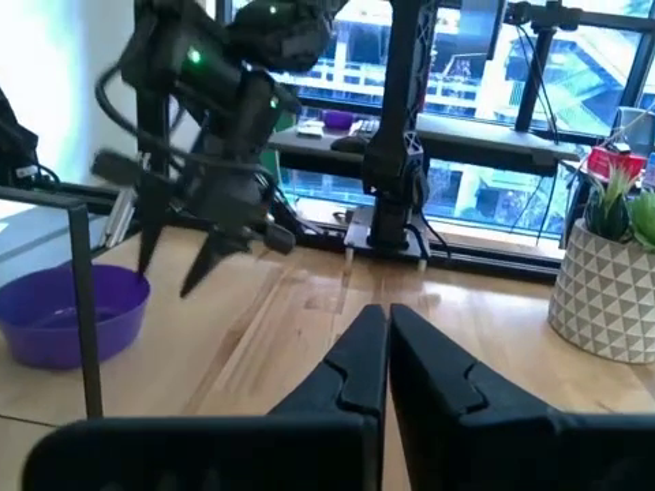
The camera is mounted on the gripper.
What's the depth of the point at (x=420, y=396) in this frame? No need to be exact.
7 cm
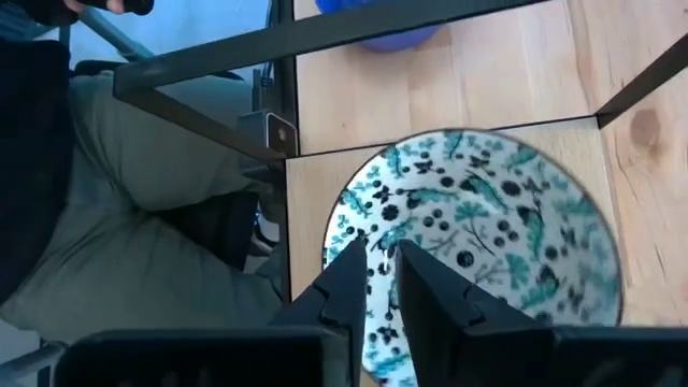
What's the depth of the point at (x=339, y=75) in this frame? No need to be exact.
29 cm
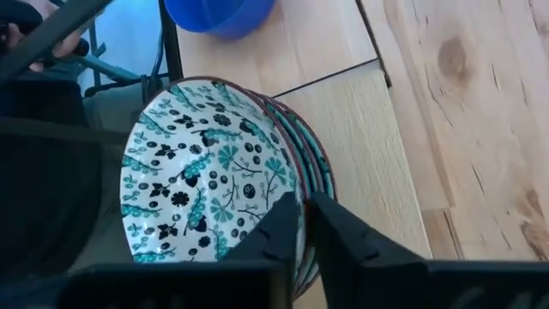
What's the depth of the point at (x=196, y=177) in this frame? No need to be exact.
16 cm
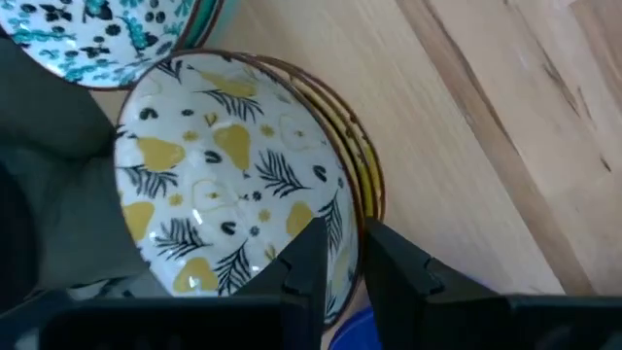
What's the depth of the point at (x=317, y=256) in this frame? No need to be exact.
7 cm
